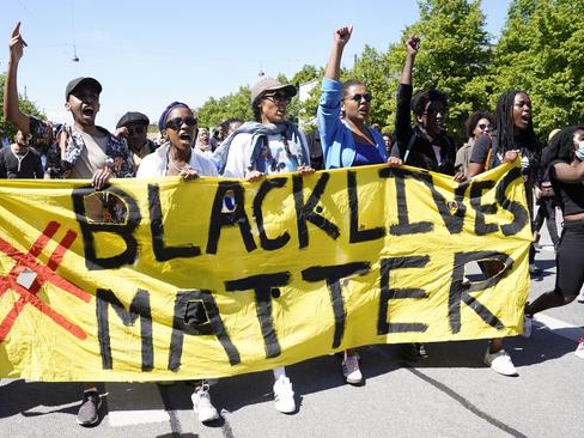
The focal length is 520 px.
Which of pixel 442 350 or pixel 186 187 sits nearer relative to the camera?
pixel 186 187

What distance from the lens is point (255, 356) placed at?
11.0 ft

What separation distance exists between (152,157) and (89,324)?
117 cm

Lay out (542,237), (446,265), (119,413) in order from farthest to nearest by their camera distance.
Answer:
1. (542,237)
2. (446,265)
3. (119,413)

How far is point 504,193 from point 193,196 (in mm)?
2325

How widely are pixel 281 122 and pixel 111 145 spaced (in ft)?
3.89

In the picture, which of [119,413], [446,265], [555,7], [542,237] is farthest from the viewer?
[555,7]

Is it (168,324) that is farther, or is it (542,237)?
(542,237)

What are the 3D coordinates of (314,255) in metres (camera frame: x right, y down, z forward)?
(0.15, 0.25, 3.59)

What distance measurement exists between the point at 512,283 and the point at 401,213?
996 millimetres

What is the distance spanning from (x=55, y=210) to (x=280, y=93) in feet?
5.45

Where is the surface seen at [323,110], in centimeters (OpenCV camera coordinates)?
(22, -75, 363)

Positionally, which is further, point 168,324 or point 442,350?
point 442,350

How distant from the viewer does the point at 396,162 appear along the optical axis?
3750 mm

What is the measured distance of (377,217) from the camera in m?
3.76

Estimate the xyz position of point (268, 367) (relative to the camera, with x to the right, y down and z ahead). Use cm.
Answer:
(-15, 97, 338)

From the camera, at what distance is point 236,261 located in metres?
3.40

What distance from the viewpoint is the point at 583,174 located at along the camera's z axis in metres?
3.81

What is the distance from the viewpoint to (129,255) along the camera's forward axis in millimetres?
3210

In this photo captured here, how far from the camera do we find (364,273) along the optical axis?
12.2 feet

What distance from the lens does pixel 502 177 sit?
13.2 feet

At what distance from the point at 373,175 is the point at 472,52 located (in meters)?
30.4

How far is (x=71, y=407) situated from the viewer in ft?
10.7
